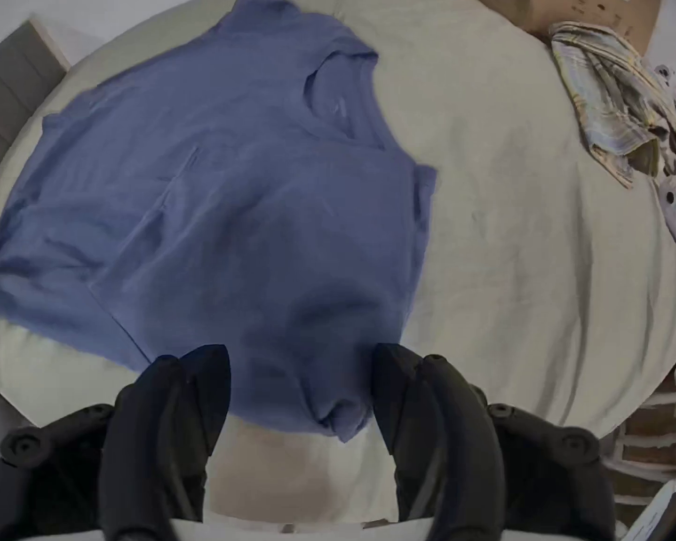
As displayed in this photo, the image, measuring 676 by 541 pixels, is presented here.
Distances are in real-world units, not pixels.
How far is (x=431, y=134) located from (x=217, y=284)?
0.206m

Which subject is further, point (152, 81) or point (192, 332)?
point (152, 81)

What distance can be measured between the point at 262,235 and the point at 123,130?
0.876 ft

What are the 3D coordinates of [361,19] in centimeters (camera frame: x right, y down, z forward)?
(5.2, -36.9, 28.0)

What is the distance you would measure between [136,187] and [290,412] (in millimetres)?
249

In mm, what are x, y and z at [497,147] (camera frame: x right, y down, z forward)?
(143, -100, 191)

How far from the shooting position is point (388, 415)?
10.1 centimetres

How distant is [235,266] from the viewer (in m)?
0.178

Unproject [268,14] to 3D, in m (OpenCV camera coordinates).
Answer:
(-0.094, -0.399, 0.277)

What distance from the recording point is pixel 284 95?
0.224m

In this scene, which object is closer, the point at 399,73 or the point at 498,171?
the point at 498,171

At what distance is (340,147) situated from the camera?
202 mm

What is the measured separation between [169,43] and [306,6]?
28.7 cm

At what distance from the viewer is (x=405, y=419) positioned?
0.088m

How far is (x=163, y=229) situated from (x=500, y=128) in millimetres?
319

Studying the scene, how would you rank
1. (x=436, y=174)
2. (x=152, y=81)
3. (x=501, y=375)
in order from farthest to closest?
(x=152, y=81) → (x=436, y=174) → (x=501, y=375)

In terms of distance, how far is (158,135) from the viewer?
0.224 metres

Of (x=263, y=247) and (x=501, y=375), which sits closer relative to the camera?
(x=501, y=375)

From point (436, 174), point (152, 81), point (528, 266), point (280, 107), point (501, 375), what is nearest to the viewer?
point (501, 375)

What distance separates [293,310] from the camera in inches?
6.43

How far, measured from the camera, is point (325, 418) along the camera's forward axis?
0.457 feet

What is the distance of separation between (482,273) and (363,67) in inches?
9.09

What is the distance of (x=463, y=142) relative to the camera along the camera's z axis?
0.634ft
